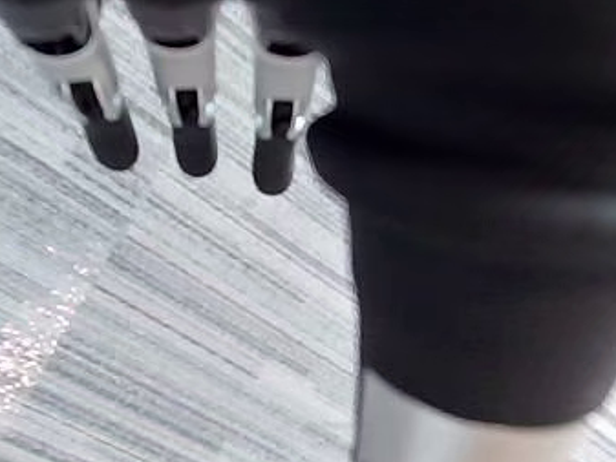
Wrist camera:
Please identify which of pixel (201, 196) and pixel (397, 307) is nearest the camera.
pixel (397, 307)
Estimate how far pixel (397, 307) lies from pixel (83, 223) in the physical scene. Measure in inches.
19.8 inches
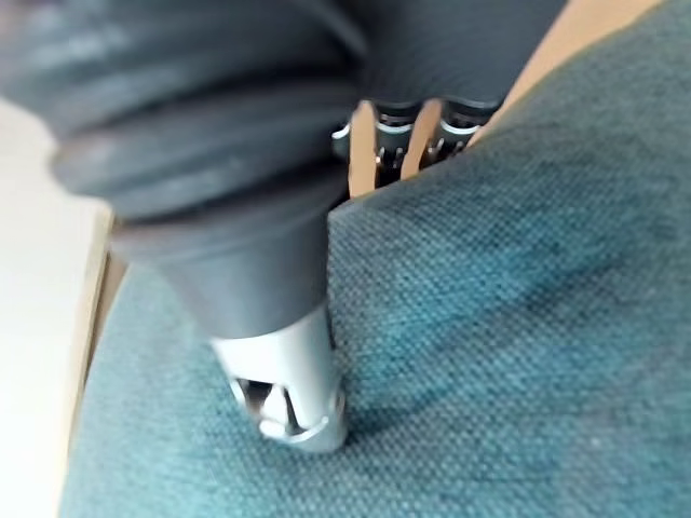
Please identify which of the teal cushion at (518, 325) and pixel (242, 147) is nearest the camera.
pixel (242, 147)
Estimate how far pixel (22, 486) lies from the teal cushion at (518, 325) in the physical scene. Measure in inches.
28.3 inches
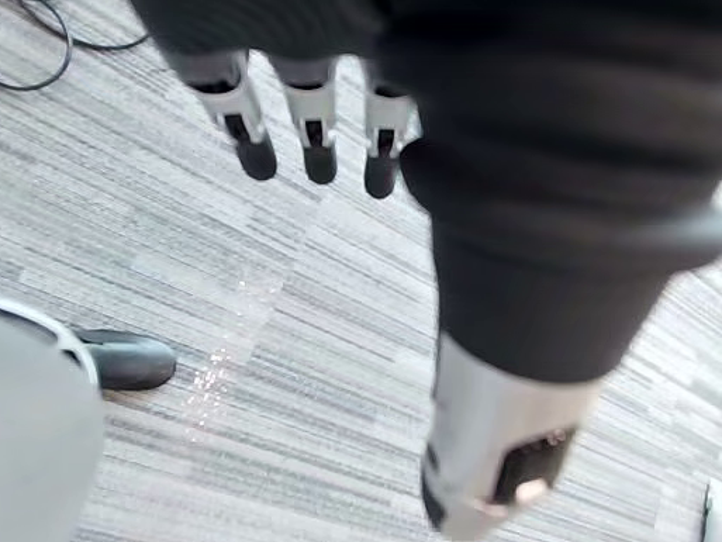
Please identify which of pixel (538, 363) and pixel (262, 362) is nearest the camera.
pixel (538, 363)
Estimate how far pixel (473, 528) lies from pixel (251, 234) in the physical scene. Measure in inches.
19.7 inches
